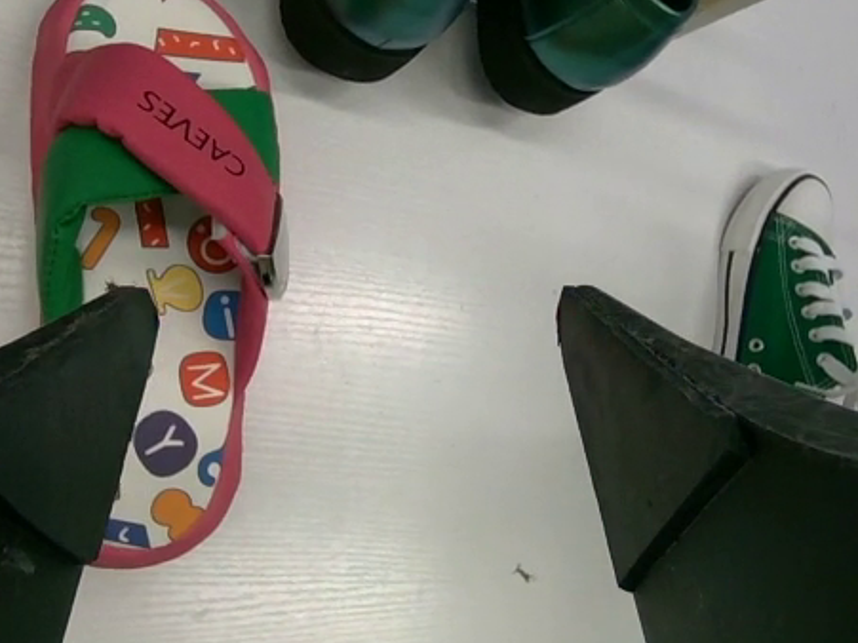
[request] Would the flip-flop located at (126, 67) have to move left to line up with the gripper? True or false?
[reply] False.
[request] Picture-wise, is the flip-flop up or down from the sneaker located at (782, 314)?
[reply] Up.
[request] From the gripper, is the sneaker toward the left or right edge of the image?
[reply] Right.
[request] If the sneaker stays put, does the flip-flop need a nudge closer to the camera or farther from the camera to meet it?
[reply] Farther.
